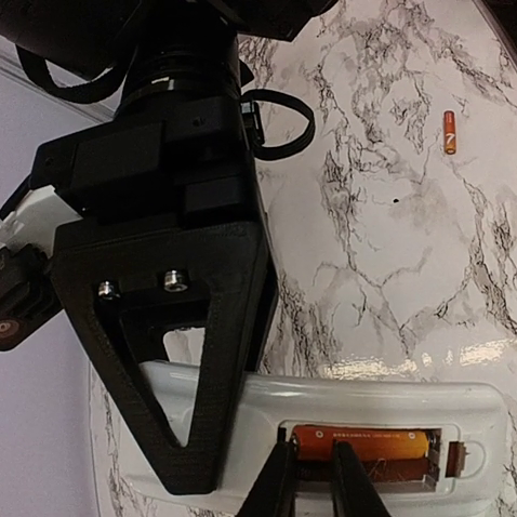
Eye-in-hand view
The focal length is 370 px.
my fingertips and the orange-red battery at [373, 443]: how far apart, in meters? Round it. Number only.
0.02
